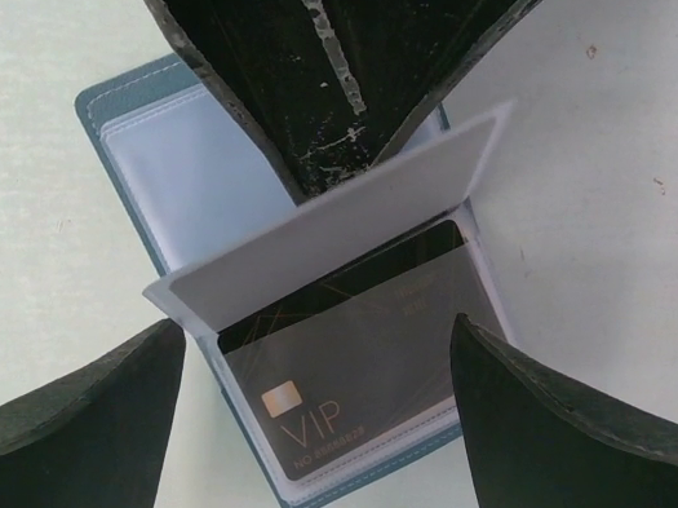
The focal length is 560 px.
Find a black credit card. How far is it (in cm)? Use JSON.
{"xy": [337, 357], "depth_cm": 17.5}
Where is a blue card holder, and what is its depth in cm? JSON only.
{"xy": [200, 190], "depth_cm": 16.2}
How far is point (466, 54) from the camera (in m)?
0.10
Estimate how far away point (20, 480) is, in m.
0.07
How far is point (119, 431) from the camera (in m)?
0.10
